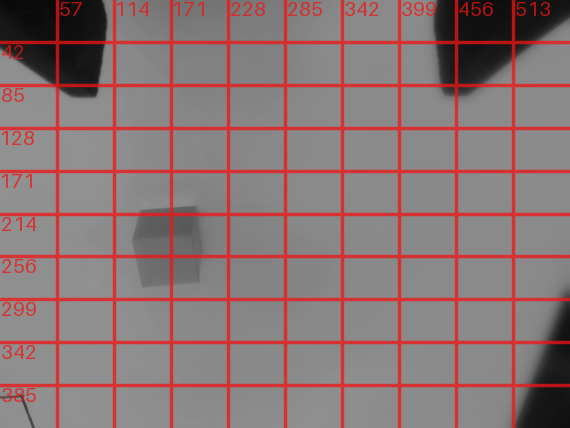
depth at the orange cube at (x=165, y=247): 36 centimetres
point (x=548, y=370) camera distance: 52 centimetres
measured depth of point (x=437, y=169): 40 centimetres
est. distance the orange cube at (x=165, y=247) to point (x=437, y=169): 20 centimetres
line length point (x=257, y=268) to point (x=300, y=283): 4 centimetres
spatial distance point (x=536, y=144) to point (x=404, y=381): 24 centimetres
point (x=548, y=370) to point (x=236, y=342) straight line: 30 centimetres
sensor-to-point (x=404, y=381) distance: 51 centimetres
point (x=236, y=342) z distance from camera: 47 centimetres
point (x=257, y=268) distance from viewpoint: 43 centimetres
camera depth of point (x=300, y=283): 44 centimetres
